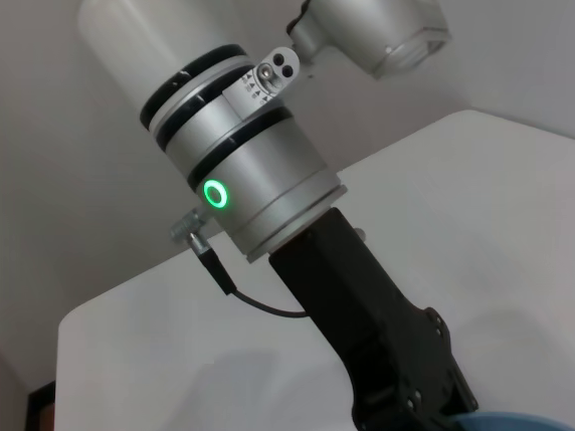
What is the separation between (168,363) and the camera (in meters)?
0.596

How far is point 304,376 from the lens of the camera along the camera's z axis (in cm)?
50.7

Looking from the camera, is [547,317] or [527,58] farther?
[527,58]

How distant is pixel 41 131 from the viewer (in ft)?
3.242

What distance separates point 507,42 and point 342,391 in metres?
0.417

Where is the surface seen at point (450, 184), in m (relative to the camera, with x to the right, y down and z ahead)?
(0.180, -0.034, 0.675)

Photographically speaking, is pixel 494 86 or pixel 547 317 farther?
pixel 494 86

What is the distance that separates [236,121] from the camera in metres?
0.295

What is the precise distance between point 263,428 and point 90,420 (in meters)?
0.190

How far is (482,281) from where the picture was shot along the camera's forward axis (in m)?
0.524

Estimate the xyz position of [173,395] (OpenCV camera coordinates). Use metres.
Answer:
(-0.103, 0.163, 0.551)

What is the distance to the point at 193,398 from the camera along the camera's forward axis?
53.8 cm

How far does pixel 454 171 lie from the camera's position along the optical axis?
695 millimetres

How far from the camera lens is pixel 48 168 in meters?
1.024

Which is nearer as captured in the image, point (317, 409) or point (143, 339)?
point (317, 409)

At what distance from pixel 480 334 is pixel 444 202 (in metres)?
0.206

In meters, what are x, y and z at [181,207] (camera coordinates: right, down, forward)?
(-0.191, -0.015, 1.098)

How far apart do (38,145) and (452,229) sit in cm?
70.5

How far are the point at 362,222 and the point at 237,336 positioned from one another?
18.9 centimetres

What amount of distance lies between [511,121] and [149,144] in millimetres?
580

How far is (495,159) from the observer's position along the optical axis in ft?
2.238
